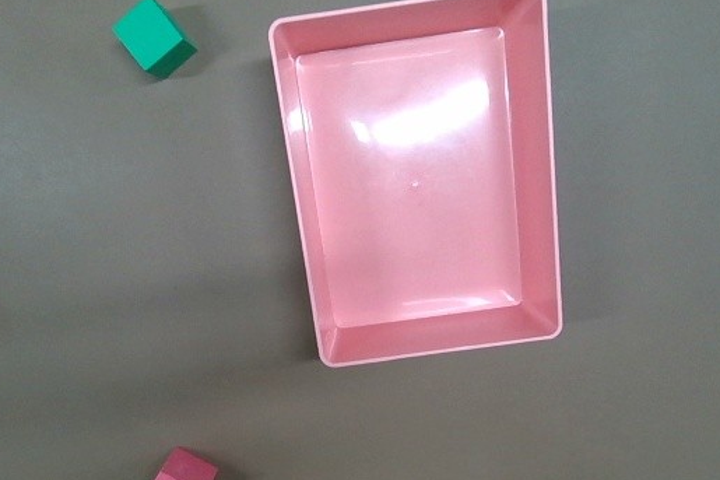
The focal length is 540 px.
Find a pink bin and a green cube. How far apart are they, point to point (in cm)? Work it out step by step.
Pink bin: pixel (415, 102), depth ≈ 56.7 cm
Green cube: pixel (148, 30), depth ≈ 50.5 cm
Offset in the image plane ≈ 26.1 cm
Depth offset = 56.7 - 50.5 = 6.2 cm
Distance = √(offset in the image plane² + depth offset²) = √(26.1² + 6.2²) = 26.8 cm
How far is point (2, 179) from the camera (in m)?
0.59
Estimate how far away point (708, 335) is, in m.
0.63
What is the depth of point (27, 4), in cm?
54.3
